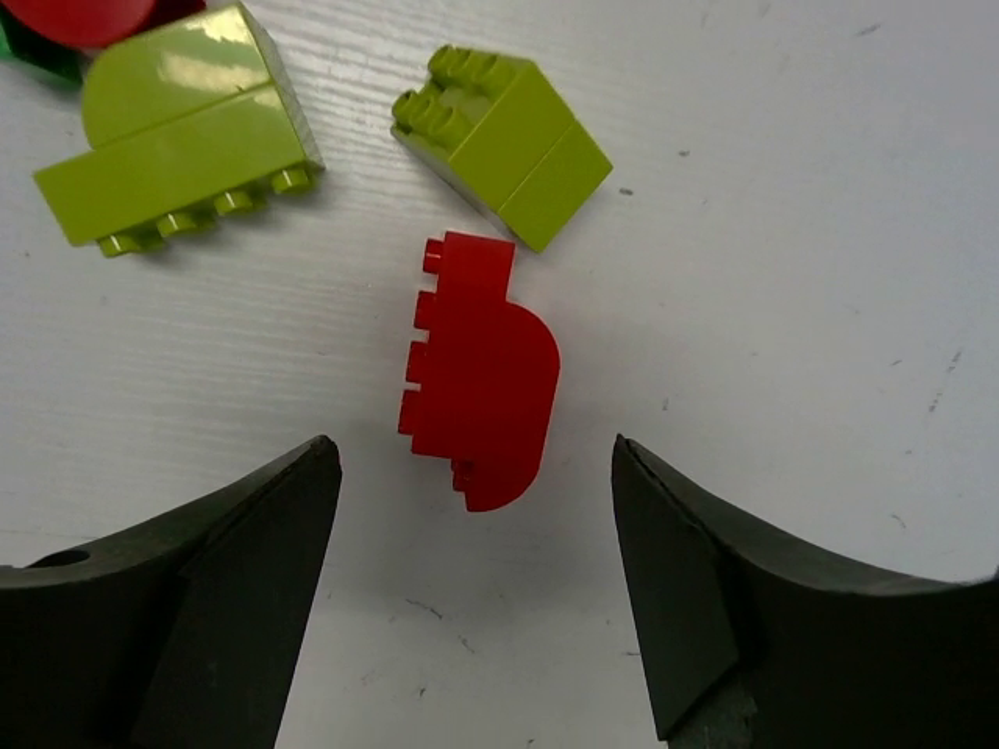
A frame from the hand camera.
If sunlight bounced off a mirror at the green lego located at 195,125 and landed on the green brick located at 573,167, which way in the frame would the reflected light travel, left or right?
right
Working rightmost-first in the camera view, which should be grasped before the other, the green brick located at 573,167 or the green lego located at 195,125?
the green brick
